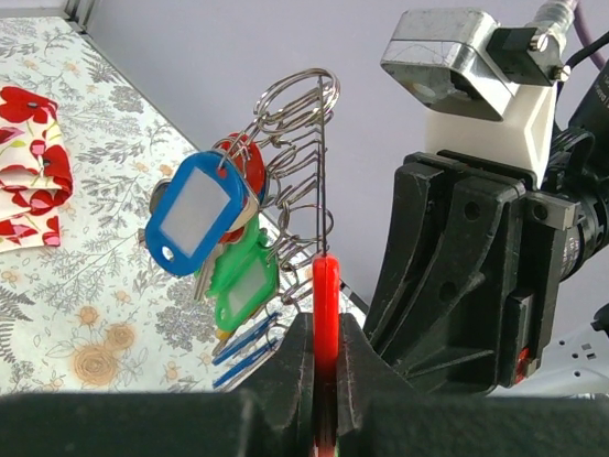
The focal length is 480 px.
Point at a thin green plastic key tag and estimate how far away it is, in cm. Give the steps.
Location: (251, 291)
Opposite edges: (237, 277), (269, 300)
Size in pixels = √((269 − 237)² + (300 − 277)²) = 39 px
True size ≈ 1.6 cm
Distance from the camera = focal length × true size ÷ size in pixels = 480 × 1.6 ÷ 39 = 19.7 cm
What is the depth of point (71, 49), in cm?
71.7
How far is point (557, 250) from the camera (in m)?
0.191
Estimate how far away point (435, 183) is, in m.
0.196
